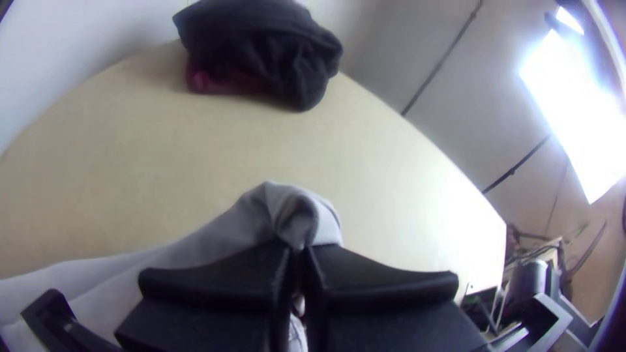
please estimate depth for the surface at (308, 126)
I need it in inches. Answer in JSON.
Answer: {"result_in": 11.2}
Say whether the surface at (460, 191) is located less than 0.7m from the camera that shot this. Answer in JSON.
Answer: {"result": true}
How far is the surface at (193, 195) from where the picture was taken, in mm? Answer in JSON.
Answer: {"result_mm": 196}
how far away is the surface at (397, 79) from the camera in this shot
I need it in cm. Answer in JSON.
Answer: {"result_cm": 116.1}
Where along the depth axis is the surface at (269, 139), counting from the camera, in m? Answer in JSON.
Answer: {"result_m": 0.255}
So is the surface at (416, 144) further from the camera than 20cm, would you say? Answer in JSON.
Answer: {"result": true}
